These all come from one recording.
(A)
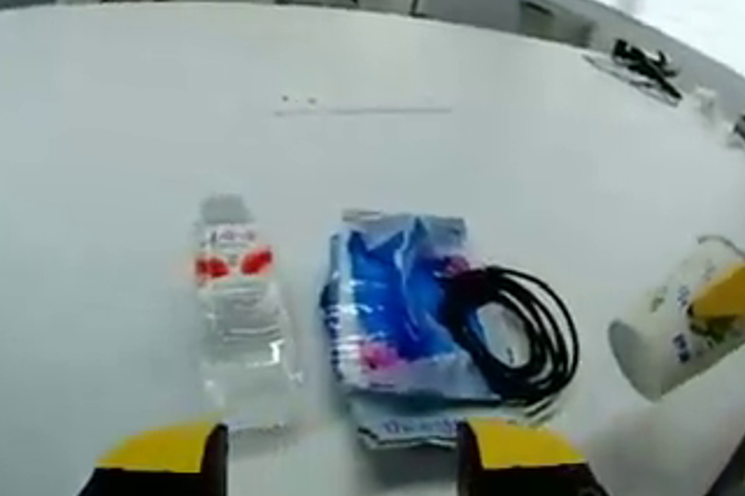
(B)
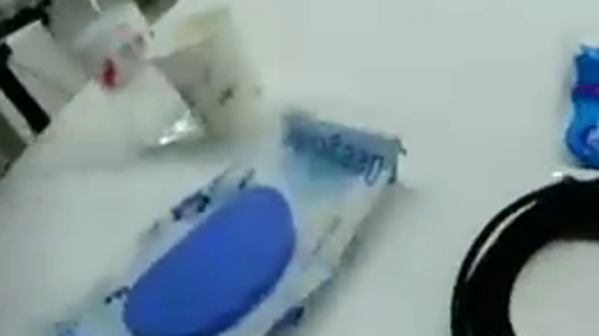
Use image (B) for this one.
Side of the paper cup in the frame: left.
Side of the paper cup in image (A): right.
